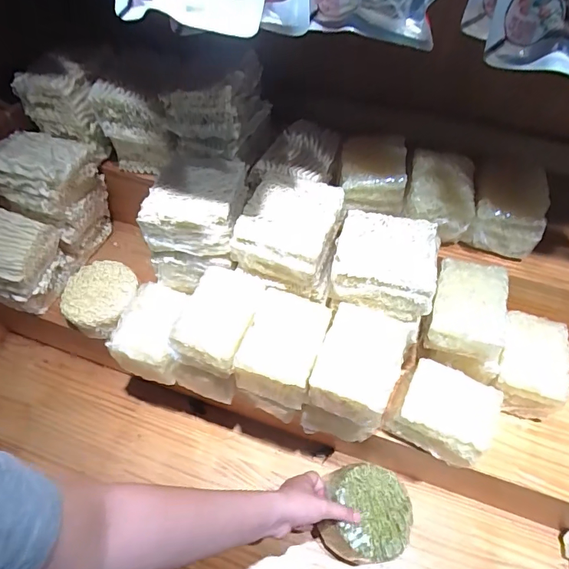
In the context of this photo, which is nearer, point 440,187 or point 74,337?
point 440,187

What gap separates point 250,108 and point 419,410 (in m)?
0.468

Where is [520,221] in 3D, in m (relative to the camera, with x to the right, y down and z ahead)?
(0.297, -0.080, 0.539)

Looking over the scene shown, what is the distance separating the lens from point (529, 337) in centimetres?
58.7

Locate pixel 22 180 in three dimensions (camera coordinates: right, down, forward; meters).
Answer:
(-0.373, -0.148, 0.610)

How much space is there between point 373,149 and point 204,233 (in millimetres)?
274

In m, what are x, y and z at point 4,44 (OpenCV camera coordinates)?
(-0.387, -0.332, 0.593)

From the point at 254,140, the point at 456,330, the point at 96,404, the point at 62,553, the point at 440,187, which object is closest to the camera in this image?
the point at 62,553

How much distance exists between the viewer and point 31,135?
2.155 feet

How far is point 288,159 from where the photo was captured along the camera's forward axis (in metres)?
0.610

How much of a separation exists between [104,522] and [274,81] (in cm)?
56.6

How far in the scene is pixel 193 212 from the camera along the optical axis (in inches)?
20.74

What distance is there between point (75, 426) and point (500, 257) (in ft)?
2.369

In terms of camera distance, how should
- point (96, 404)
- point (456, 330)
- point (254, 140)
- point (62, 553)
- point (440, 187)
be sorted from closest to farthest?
point (62, 553) → point (456, 330) → point (440, 187) → point (254, 140) → point (96, 404)

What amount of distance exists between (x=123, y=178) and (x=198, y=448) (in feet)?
1.532

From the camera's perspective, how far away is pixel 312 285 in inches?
21.73

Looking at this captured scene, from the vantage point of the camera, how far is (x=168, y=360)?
1.894ft

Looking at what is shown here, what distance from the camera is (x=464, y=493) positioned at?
65.8 centimetres

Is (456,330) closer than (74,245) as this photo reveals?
Yes

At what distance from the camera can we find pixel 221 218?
525 millimetres

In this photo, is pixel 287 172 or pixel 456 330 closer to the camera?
pixel 456 330

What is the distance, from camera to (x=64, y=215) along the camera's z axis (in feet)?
2.128

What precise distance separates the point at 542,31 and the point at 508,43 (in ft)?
0.079
